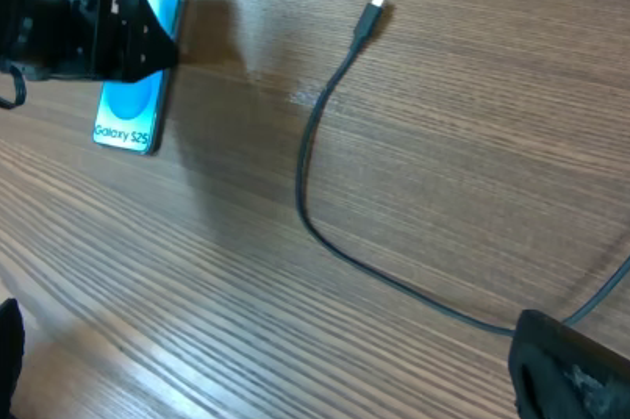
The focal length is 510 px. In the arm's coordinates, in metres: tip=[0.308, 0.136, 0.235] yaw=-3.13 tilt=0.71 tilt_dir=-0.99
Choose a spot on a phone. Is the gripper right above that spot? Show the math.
Phone: pixel (132, 103)
Where the gripper would land: (435, 260)
Gap right in the picture ~ -0.241 m
Gap up in the picture ~ 0.123 m
Picture right, in the arm's axes = (cos(yaw), sin(yaw)) = (cos(-3.13), sin(-3.13)) = (-1.000, -0.012)
Picture up, in the arm's axes = (-sin(yaw), cos(yaw)) = (0.012, -1.000)
Move = gap right * picture right + gap up * picture up = -0.241 * (-1.000, -0.012) + 0.123 * (0.012, -1.000) = (0.242, -0.120) m
Target = tip + move = (0.308, 0.136) + (0.242, -0.120) = (0.550, 0.016) m
Distance to move = sqrt(0.242**2 + (-0.120)**2) = 0.270 m
Lined up (within 0.02 m)? 0.270 >= 0.02, so no
